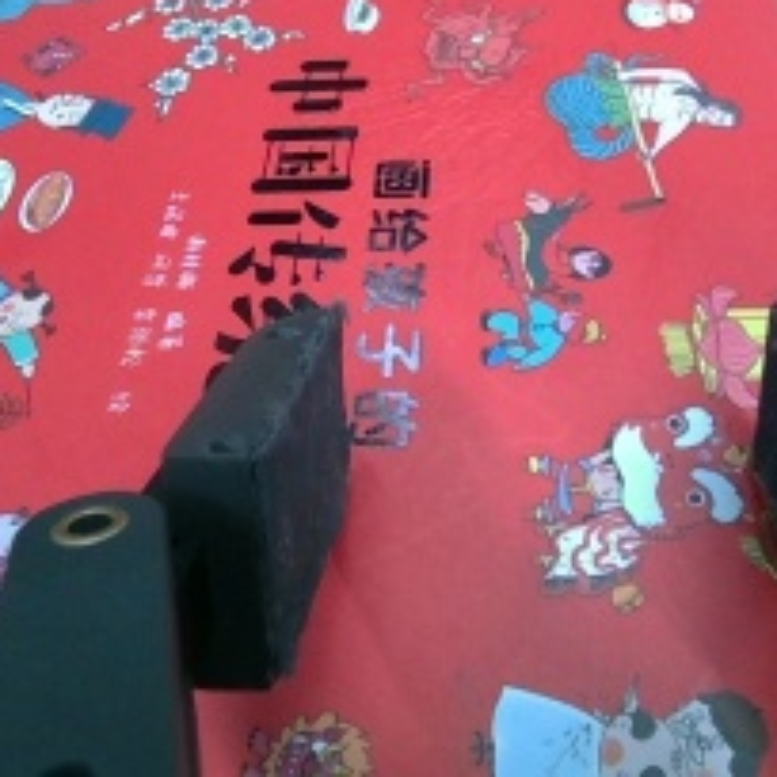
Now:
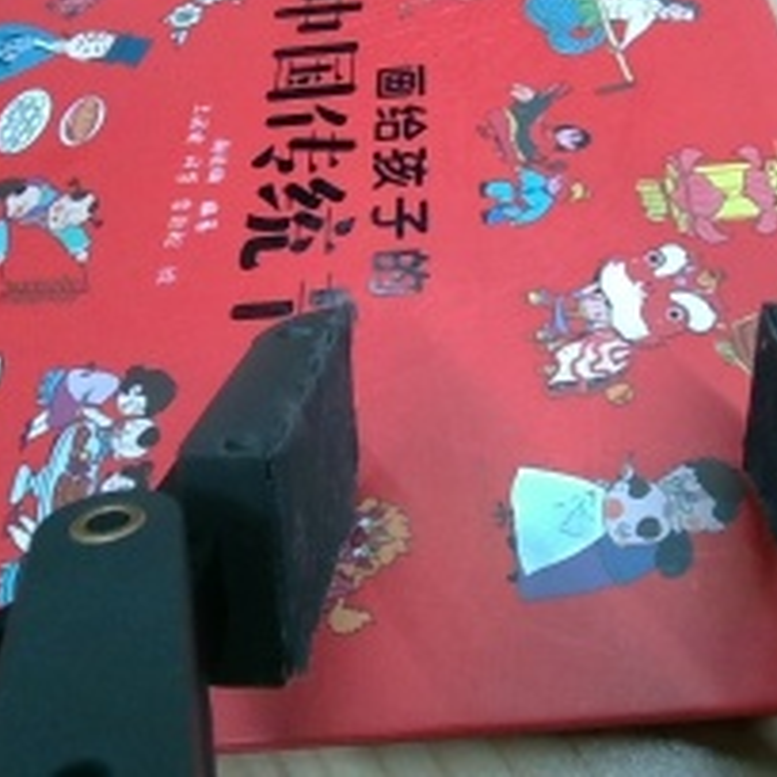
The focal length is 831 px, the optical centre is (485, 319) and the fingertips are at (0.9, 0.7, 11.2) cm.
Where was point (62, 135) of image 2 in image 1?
[22, 217]
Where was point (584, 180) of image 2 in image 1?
[600, 318]
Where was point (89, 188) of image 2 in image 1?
[44, 285]
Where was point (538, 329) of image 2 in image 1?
[538, 505]
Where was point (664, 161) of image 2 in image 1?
[693, 301]
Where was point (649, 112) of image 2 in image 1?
[678, 237]
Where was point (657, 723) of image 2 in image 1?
out of view
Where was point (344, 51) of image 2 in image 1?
[342, 137]
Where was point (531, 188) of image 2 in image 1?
[540, 323]
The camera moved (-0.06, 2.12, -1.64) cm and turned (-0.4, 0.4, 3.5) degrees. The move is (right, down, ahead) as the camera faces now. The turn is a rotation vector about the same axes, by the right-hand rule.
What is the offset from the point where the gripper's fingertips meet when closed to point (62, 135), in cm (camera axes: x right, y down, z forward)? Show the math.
In image 1: (22, 217)
Lens distortion: small
Corrected for the turn = (22, 217) rotated by (0.4, -0.4, -3.5) degrees = (8, 239)
Disparity in y = 239 − 135 = 104 px
Pixels from centre = 239 − 319 = -80 px
Depth = (focal length × move down − pixels from centre × move ahead) ÷ disparity = (831 × 2.12 − (-80) × (-1.64)) ÷ 104 = (1761.72 − 131.2) ÷ 104 = 1630.52 ÷ 104 = 15.7 cm
Right of the camera = (x − centre x) × depth ÷ focal length = (62 − 485) × 15.7 ÷ 831 = -8.0 cm
Down from the camera = (y − centre y) × depth ÷ focal length = (135 − 319) × 15.7 ÷ 831 = -3.5 cm
Offset = (right, down, depth) − fingertips = (-8.0, -3.5, 15.7) − (0.9, 0.7, 11.2) = (-8.9, -4.2, 4.5) cm
Would the fingertips close on that exact spot? no
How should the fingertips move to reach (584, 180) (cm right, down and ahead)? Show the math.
In image 1: (600, 318)
Lens distortion: small
Corrected for the turn = (600, 318) rotated by (0.4, -0.4, -3.5) degrees = (594, 305)
Disparity in y = 305 − 180 = 125 px
Pixels from centre = 305 − 319 = -14 px
Depth = (focal length × move down − pixels from centre × move ahead) ÷ disparity = (831 × 2.12 − (-14) × (-1.64)) ÷ 125 = (1761.72 − 22.96) ÷ 125 = 1738.76 ÷ 125 = 13.9 cm
Right of the camera = (x − centre x) × depth ÷ focal length = (584 − 485) × 13.9 ÷ 831 = 1.7 cm
Down from the camera = (y − centre y) × depth ÷ focal length = (180 − 319) × 13.9 ÷ 831 = -2.3 cm
Offset = (right, down, depth) − fingertips = (1.7, -2.3, 13.9) − (0.9, 0.7, 11.2) = (0.8, -3.0, 2.7) cm
Would the fingertips close on that exact spot? no
